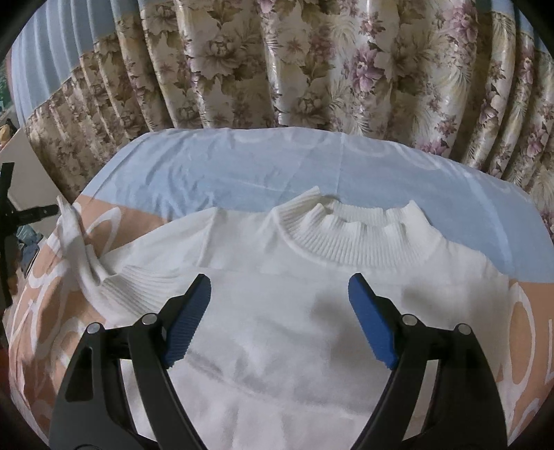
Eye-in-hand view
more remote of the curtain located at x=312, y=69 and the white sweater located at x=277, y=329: curtain
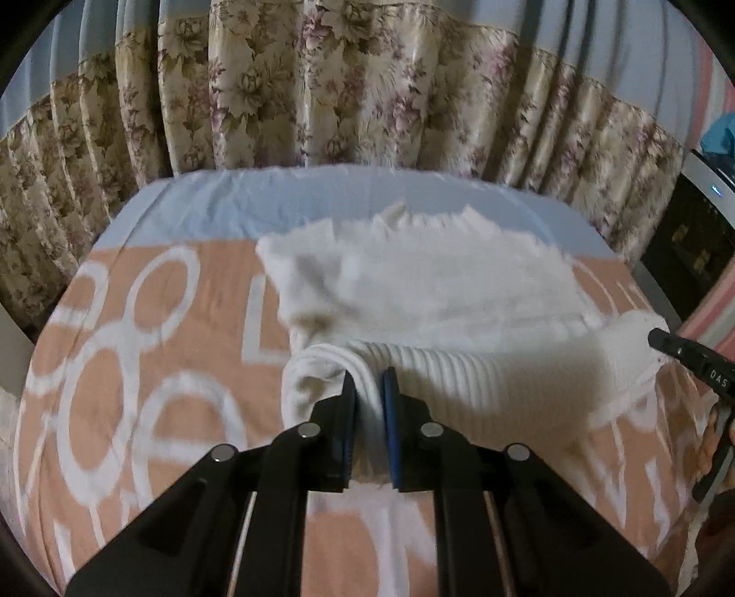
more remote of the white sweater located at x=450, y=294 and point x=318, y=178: point x=318, y=178
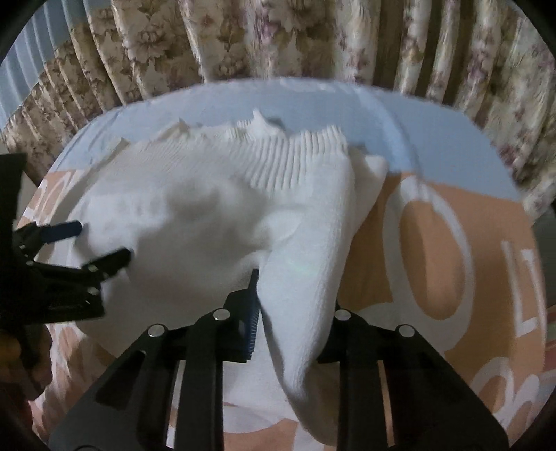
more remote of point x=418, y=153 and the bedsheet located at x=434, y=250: point x=418, y=153
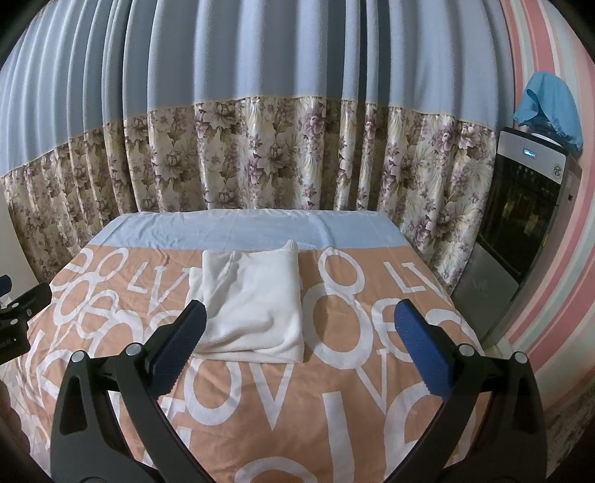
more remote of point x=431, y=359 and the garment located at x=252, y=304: garment located at x=252, y=304
